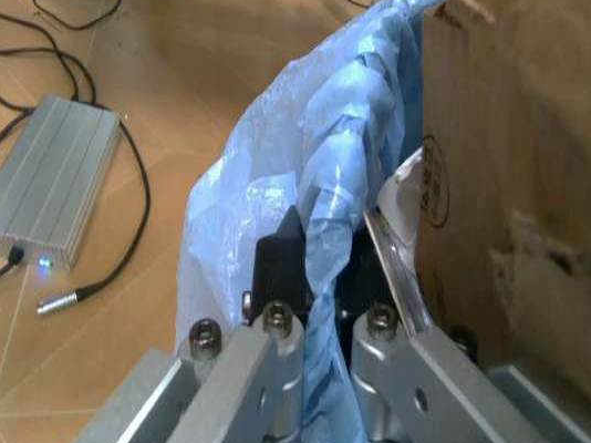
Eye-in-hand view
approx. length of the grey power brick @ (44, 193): 24.4cm
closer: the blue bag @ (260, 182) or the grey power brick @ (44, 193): the blue bag
